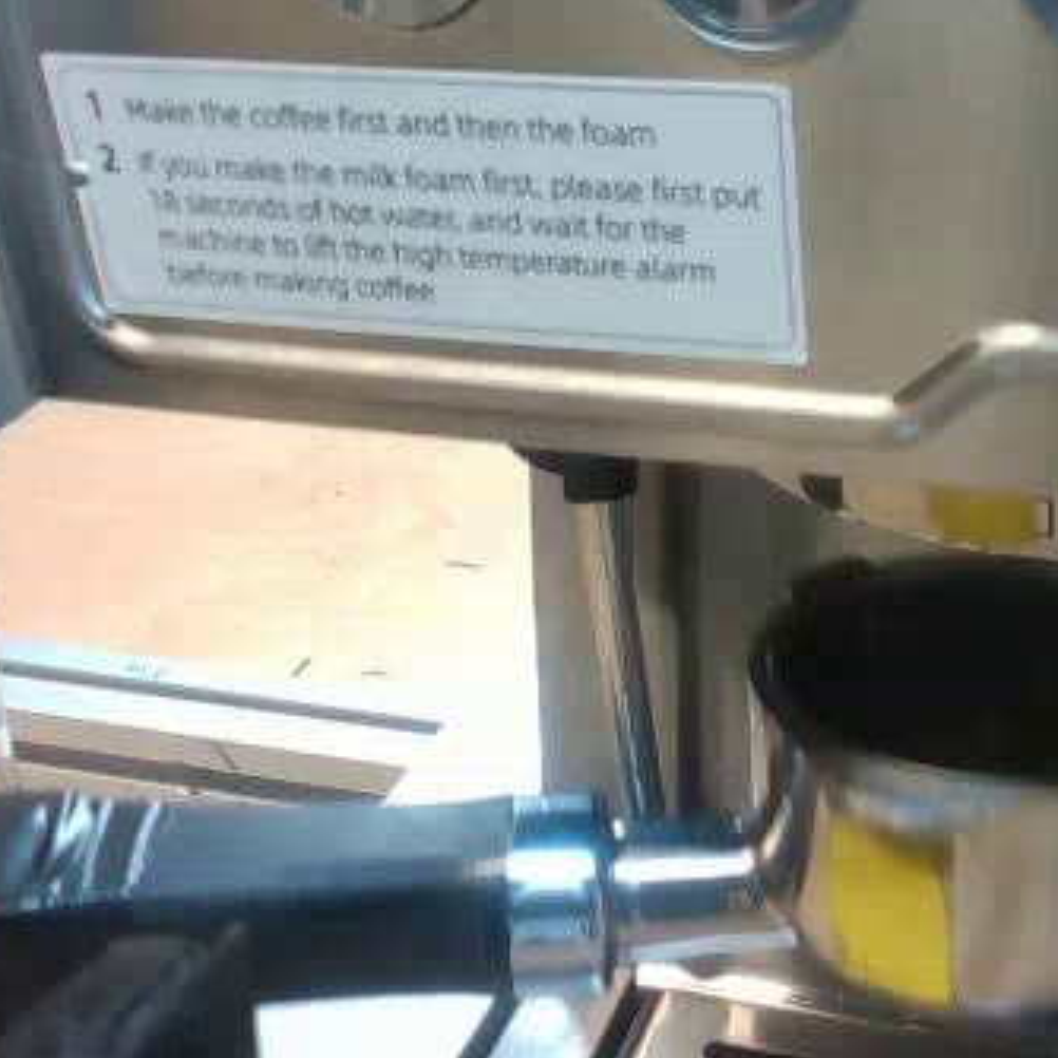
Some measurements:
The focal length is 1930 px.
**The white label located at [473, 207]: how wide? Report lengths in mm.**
About 24 millimeters

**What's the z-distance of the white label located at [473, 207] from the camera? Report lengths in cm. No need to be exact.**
About 17 centimeters

